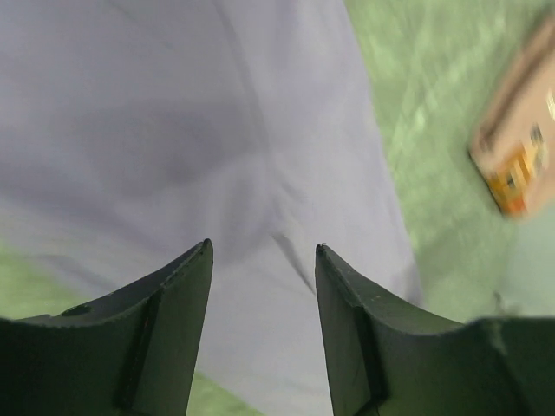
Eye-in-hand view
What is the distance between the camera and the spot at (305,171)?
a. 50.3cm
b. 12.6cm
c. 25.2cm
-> c.
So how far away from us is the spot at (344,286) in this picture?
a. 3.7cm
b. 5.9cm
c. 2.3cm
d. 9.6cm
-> d.
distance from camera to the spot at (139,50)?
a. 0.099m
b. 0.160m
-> b.
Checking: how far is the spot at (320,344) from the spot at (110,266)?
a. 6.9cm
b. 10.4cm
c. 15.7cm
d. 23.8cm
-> d.
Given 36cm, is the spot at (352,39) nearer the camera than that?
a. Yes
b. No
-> a.
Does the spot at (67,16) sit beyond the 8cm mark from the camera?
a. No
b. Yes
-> b.
